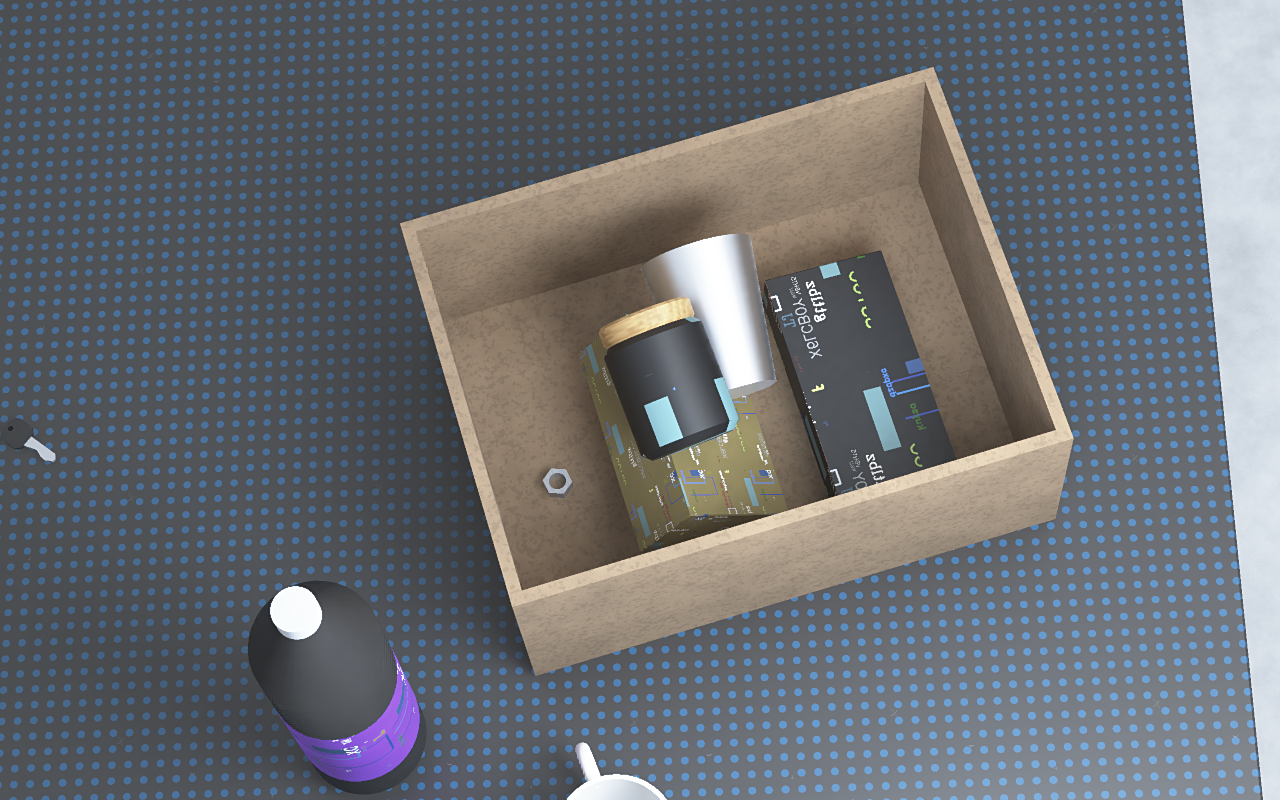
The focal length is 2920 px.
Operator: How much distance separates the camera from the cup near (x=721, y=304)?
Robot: 2.07 meters
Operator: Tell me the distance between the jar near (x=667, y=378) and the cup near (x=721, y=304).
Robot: 0.09 meters
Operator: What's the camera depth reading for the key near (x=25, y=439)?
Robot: 2.22 meters
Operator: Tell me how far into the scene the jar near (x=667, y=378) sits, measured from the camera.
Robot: 2.01 meters
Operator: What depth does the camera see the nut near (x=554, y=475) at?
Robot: 2.18 meters
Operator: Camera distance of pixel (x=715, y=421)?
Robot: 2.01 meters
